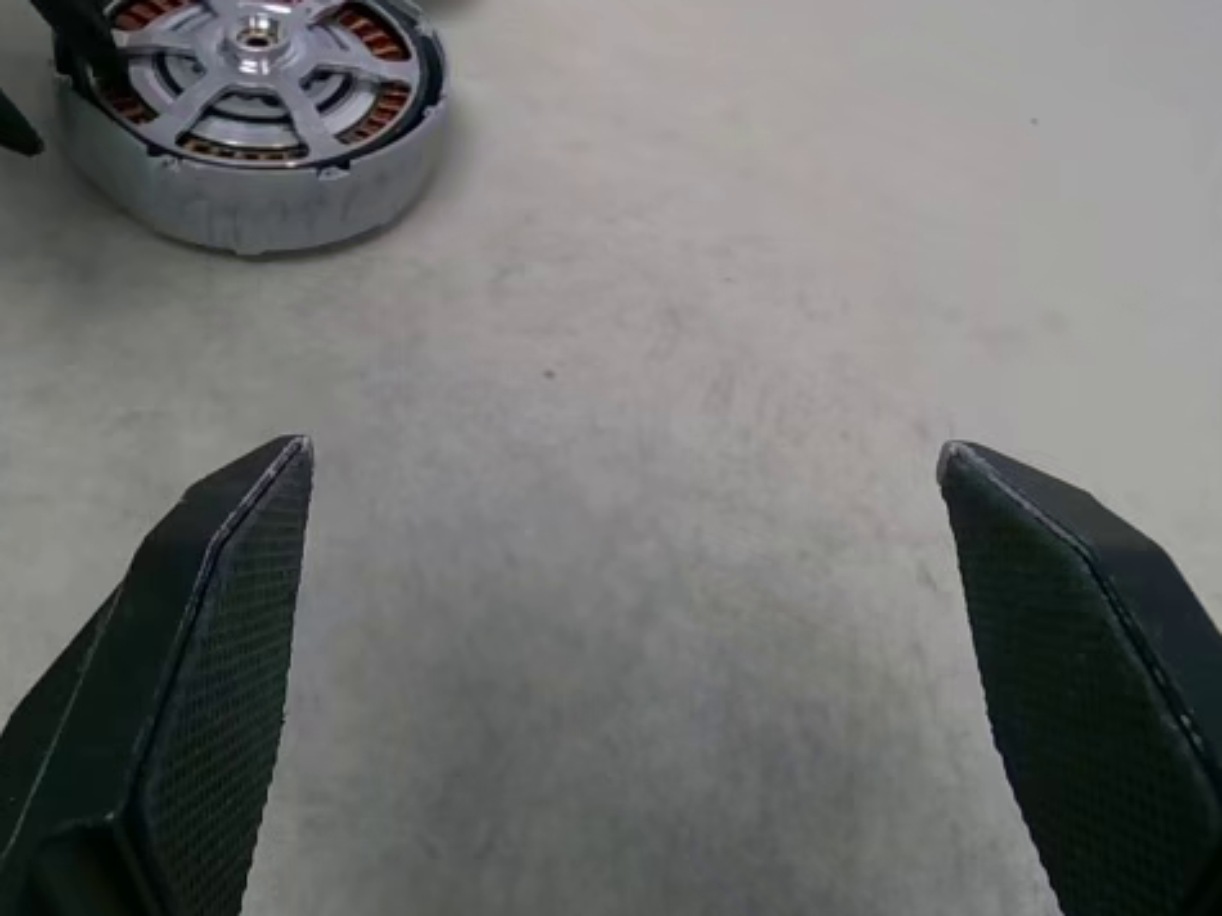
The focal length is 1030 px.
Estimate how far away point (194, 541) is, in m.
0.081
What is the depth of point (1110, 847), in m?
0.072
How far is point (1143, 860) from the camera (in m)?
0.068
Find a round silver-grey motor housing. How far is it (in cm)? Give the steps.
Position in the image: (271, 117)
Opposite edges: (63, 101), (446, 101)
Span in pixels = 446 - 63 = 383 px
Real span ~ 8.4 cm
Distance = focal length * real span / span in pixels = 1030 * 8.4 / 383 = 22.6 cm
